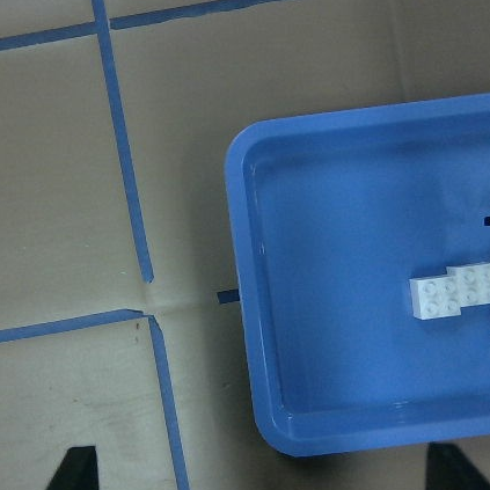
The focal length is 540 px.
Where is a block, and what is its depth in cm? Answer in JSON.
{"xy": [434, 297], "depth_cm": 43.1}
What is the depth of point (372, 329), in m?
0.452
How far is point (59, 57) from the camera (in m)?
0.447
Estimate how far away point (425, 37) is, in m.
0.445
